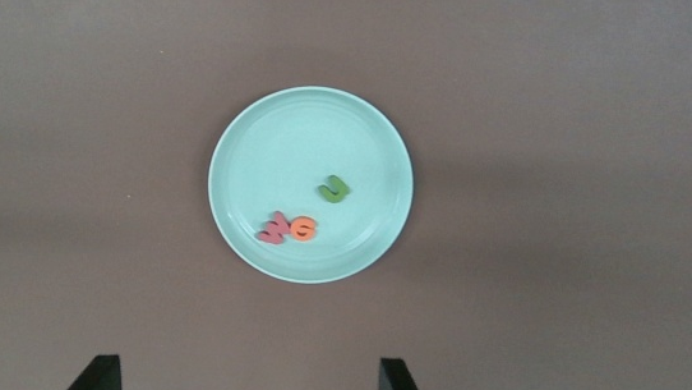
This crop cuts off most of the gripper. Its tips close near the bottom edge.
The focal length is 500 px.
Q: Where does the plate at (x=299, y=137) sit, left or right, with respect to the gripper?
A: I'm going with right.
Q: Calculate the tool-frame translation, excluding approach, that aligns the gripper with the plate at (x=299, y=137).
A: Move the gripper 26mm right and 77mm up.
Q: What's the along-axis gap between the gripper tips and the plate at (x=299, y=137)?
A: Around 332mm to go.
